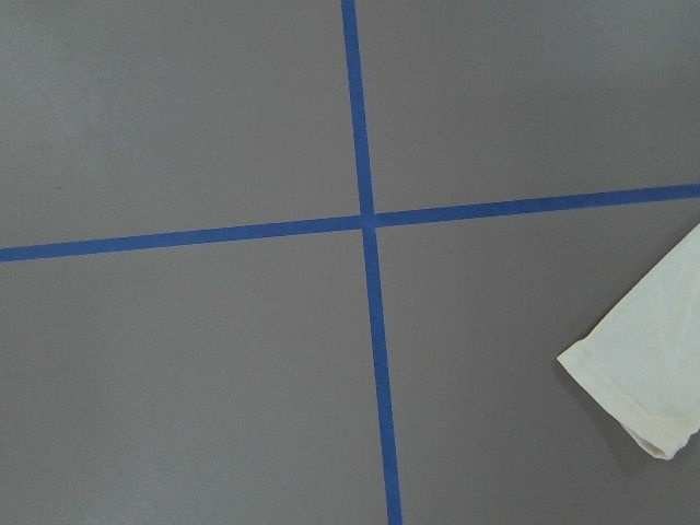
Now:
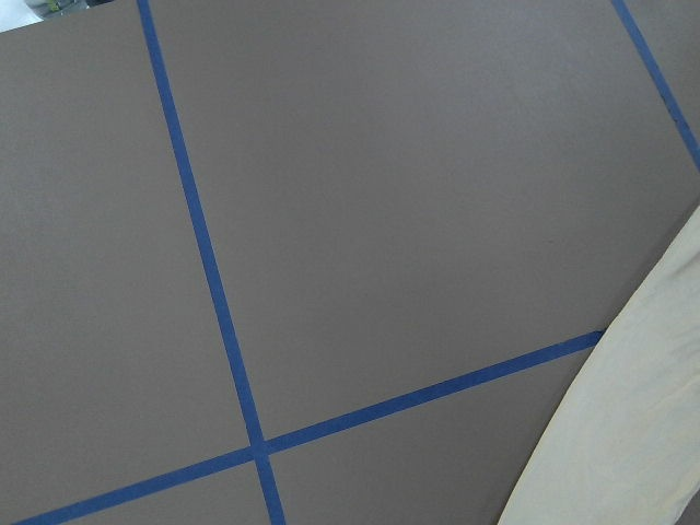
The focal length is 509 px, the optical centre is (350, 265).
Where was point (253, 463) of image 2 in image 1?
[360, 229]
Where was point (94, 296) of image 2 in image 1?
[230, 39]
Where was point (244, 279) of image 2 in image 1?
[383, 52]
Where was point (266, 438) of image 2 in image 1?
[376, 212]
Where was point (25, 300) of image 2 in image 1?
[162, 29]
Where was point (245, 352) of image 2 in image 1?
[370, 125]
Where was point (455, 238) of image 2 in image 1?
[613, 55]
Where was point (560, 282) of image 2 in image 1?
out of view
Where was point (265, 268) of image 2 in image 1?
[406, 45]
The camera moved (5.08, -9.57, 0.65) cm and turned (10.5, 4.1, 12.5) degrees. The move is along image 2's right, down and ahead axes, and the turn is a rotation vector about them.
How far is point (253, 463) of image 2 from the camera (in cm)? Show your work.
In image 1: (360, 229)
Lens distortion: small
Corrected for the turn = (360, 229) rotated by (-10.5, -4.1, -12.5) degrees = (326, 325)
Shift in y = 325 - 463 = -138 px
Pixels from centre = 325 - 265 = 60 px
Depth = (focal length · move down - pixels from centre · move ahead) / shift = (509 · (-9.57) - 60 · 0.65) / (-138) = (-4871.13 - 39) / (-138) = -4910.13 / (-138) = 35.6 cm
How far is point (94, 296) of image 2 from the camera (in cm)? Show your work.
In image 1: (230, 39)
Lens distortion: small
Corrected for the turn = (230, 39) rotated by (-10.5, -4.1, -12.5) degrees = (164, 172)
Shift in y = 172 - 296 = -124 px
Pixels from centre = 172 - 265 = -93 px
Depth = (focal length · move down - pixels from centre · move ahead) / shift = (509 · (-9.57) - (-93) · 0.65) / (-124) = (-4871.13 - (-60.45)) / (-124) = -4810.68 / (-124) = 38.8 cm
